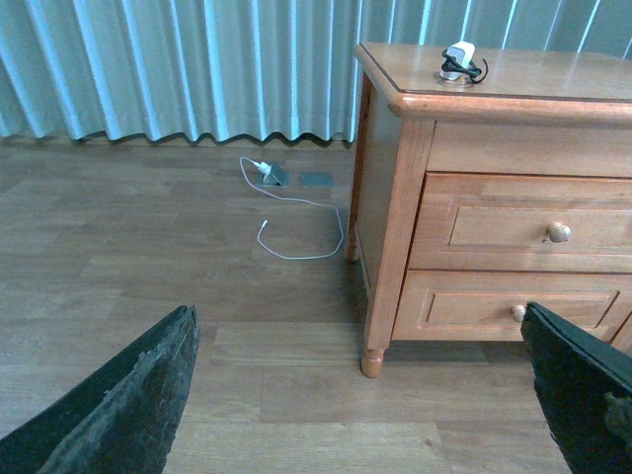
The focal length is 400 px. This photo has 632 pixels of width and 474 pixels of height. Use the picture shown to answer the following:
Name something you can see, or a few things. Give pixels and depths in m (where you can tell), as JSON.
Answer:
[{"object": "wood floor", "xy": [148, 258], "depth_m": 0.999}, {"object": "thin white cable", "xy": [296, 258]}]

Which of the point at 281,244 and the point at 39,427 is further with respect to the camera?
the point at 281,244

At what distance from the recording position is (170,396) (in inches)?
3.40

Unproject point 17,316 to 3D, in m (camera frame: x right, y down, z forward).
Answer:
(-0.629, 0.155, 0.822)

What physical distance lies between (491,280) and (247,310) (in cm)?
50.5

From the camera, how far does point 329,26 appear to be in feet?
4.67

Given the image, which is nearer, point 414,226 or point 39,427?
point 39,427

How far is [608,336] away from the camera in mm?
646

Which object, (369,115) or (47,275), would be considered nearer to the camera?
(369,115)

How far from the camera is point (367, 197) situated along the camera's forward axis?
71.9 centimetres

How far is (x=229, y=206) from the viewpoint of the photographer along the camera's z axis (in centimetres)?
122.8

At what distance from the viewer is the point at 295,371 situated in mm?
728

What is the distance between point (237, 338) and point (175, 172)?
856 mm

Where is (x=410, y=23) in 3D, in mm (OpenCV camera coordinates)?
(344, -800, 1423)

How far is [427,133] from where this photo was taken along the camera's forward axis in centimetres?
44.3

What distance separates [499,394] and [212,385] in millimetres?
510

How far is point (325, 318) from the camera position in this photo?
0.85 meters

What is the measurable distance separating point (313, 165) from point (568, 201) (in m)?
1.10
